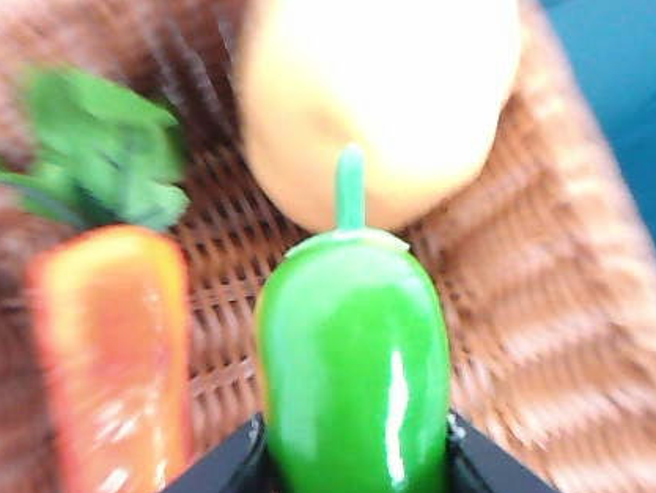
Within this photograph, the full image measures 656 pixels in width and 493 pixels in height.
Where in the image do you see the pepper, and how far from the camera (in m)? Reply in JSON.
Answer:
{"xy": [359, 432], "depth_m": 0.097}

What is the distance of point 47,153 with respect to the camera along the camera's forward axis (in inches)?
7.59

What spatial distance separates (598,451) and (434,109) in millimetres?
102

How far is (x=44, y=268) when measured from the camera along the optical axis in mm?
186

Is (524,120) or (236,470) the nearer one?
(236,470)

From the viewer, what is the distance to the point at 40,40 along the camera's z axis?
193 mm

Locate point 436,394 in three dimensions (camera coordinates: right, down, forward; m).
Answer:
(0.016, 0.021, 0.102)

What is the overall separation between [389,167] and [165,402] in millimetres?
85

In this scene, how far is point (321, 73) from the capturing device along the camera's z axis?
16.1 cm

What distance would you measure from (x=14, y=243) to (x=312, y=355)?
158mm

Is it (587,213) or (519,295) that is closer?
(587,213)

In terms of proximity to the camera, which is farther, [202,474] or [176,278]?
[176,278]

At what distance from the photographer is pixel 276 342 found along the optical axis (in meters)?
0.10

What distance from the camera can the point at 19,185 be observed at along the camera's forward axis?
0.20 metres

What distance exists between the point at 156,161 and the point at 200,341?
2.23 inches

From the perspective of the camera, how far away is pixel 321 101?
0.536 ft

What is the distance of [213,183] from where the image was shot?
23.3 cm

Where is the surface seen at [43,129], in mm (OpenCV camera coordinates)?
(-74, -30, 193)
